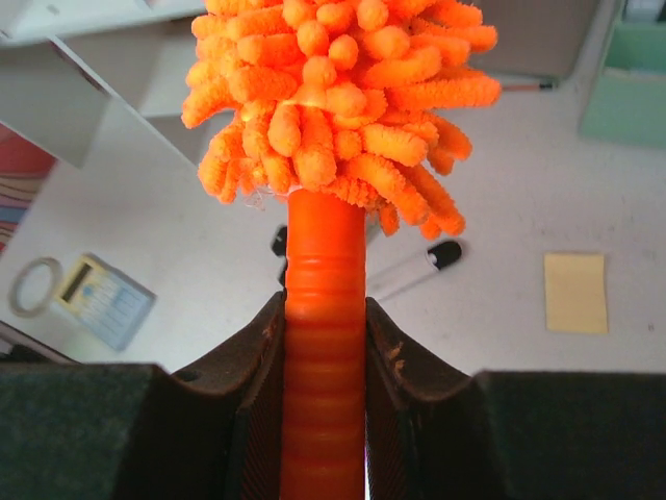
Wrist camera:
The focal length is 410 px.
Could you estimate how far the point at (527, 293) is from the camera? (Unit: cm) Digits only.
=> 41.2
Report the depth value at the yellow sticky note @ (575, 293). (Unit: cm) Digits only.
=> 39.4
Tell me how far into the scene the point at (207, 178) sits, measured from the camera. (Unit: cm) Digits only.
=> 11.9
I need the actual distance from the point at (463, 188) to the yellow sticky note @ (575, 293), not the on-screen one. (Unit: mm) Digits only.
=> 162
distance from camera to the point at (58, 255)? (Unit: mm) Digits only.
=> 643
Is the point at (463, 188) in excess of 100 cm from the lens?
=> No
